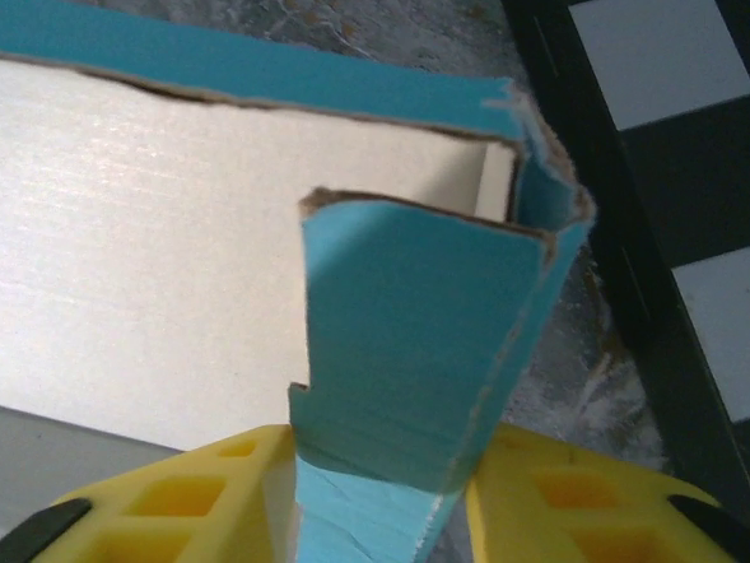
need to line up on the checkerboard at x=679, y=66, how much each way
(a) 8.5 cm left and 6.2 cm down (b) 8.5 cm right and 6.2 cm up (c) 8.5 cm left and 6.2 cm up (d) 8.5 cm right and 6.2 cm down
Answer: b
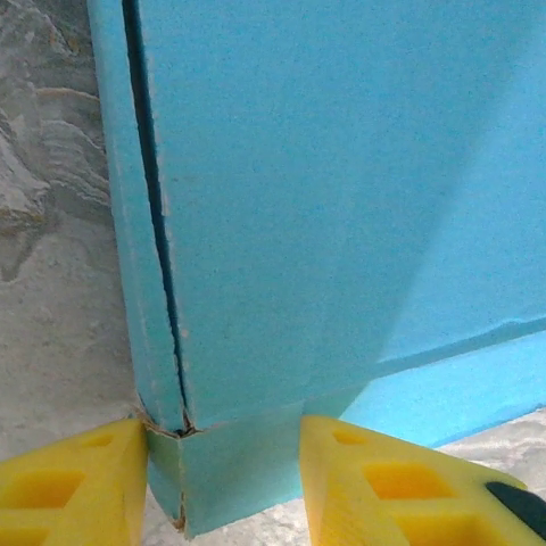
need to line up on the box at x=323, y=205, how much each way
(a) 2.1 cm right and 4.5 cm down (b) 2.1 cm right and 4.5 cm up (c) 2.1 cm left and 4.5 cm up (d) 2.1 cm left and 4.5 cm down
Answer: b
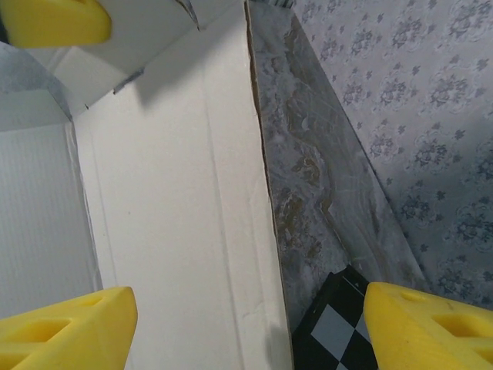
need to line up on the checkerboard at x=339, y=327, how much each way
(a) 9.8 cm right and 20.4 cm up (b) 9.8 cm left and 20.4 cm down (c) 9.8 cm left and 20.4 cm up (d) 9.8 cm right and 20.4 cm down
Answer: d
